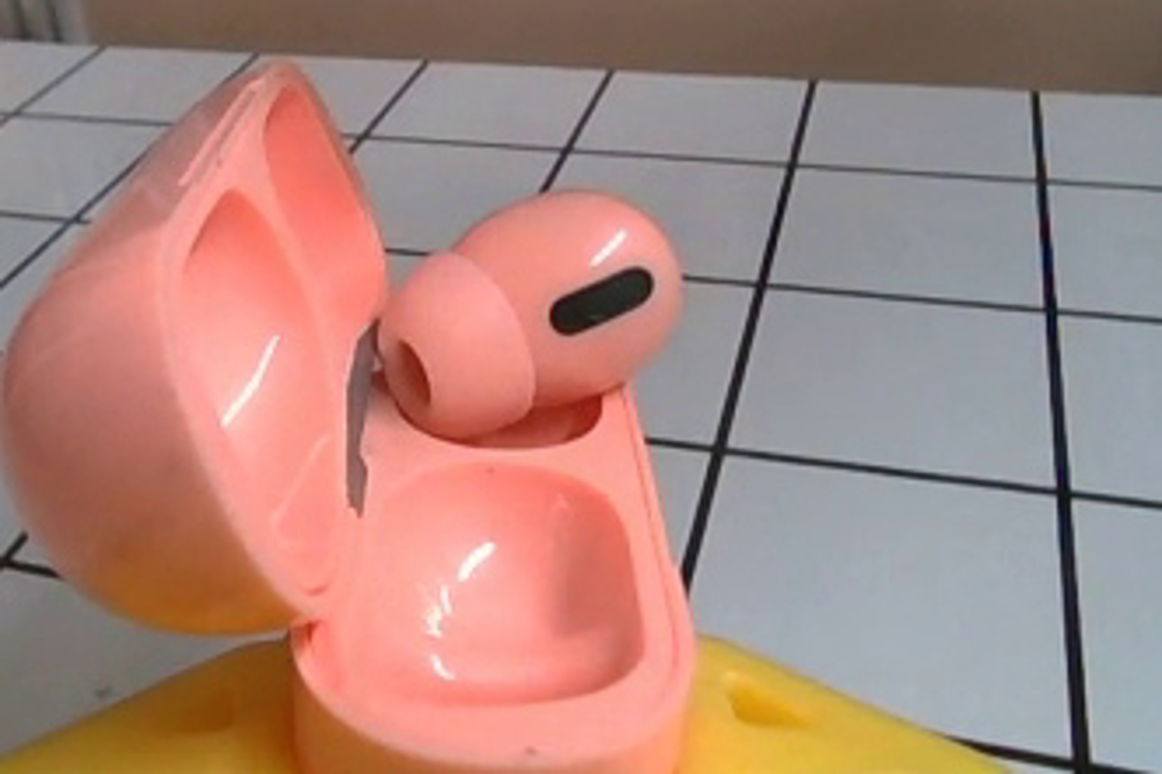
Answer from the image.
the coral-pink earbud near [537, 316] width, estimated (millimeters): 14
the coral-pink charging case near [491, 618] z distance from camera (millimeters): 79
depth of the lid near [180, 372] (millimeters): 62
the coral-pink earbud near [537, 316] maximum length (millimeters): 22
